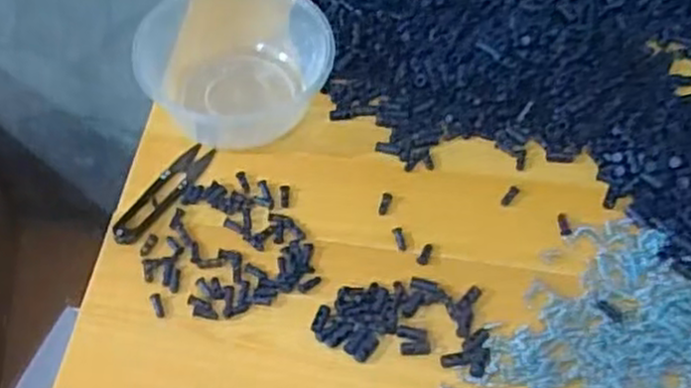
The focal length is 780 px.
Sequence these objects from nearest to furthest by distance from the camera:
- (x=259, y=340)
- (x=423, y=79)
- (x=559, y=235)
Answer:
(x=259, y=340)
(x=559, y=235)
(x=423, y=79)

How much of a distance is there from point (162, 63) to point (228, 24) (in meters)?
0.063

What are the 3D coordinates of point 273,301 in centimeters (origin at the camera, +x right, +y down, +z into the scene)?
(-4.7, 7.0, 50.9)

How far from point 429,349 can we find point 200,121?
0.236 metres

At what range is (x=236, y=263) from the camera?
1.717 feet

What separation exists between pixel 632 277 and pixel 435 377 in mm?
150

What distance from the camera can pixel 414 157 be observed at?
22.97 inches

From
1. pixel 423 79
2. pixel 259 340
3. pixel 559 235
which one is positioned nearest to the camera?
pixel 259 340

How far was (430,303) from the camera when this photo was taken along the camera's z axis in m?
0.513

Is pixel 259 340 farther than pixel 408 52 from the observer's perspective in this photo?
No

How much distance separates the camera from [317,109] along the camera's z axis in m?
0.609

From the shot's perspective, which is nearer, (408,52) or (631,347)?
(631,347)

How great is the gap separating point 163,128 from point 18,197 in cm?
56.6

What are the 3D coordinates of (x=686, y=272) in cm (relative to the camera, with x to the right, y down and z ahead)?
(21.9, 5.2, 53.4)

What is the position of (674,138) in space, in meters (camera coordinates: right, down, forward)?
(0.232, -0.039, 0.591)

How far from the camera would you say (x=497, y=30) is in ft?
2.038

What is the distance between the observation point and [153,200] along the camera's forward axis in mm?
550

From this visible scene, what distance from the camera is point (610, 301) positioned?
519 millimetres

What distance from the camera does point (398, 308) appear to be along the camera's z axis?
0.508 meters

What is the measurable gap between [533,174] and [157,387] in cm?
30.3

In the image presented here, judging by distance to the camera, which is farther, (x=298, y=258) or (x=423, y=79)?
(x=423, y=79)

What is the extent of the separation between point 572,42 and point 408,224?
0.195 m

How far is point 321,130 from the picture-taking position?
59.9cm
